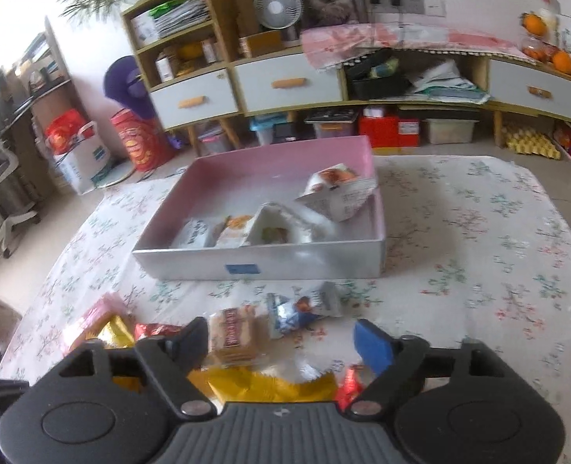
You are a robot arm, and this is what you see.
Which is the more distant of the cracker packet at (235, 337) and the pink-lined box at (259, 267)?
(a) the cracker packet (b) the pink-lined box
b

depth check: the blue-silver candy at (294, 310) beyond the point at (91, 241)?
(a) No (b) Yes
a

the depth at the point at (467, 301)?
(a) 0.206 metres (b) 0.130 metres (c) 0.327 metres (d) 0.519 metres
a

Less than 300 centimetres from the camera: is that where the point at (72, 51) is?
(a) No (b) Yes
b

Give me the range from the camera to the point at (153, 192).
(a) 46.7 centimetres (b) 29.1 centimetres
a

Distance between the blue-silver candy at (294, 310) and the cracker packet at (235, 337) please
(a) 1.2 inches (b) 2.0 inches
b

